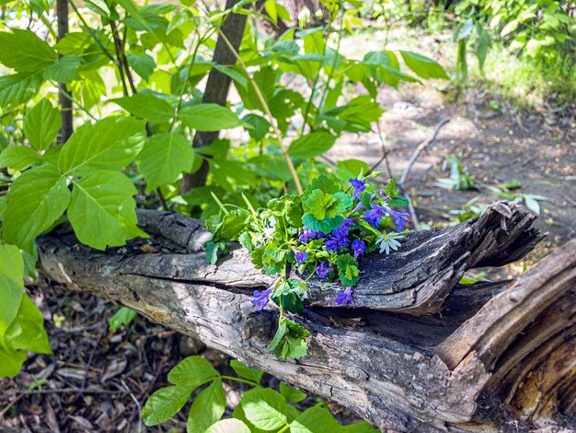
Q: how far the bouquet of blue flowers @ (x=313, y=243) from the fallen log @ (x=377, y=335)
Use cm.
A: 8.7 cm.
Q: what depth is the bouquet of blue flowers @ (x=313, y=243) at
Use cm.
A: 60.5 cm.
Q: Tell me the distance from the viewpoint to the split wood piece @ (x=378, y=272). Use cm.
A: 60.1 cm.
